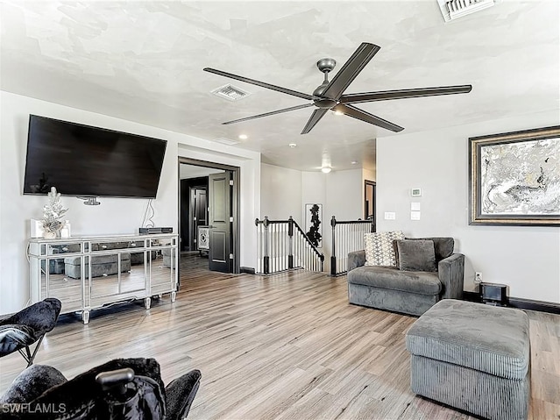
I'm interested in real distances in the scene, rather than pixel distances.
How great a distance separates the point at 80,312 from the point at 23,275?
0.74 metres

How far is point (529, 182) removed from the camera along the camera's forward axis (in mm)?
4161

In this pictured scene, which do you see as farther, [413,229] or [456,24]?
[413,229]

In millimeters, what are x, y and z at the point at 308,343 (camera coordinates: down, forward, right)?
(1297, 3104, 281)

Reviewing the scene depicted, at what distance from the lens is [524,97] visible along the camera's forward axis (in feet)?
11.8

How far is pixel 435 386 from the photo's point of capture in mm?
2119

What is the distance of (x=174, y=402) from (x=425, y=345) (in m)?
1.69

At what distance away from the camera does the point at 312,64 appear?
277 centimetres

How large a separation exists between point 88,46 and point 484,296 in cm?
525

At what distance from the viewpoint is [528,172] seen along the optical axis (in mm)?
4173

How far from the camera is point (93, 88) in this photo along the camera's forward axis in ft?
10.9

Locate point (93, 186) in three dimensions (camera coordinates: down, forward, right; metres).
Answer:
(-0.31, 4.10, -2.41)

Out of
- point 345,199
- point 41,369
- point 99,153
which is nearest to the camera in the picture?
point 41,369

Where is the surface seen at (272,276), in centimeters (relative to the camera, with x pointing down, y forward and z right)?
(136, 650, -16)

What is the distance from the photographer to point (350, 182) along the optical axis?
9409 millimetres

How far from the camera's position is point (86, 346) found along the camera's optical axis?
3.00 metres

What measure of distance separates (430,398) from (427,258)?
7.81ft

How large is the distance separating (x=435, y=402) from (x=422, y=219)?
133 inches

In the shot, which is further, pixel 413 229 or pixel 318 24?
pixel 413 229

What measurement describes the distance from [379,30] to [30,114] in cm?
376

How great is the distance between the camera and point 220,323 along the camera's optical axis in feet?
12.0

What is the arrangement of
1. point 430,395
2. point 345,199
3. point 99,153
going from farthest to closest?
point 345,199, point 99,153, point 430,395
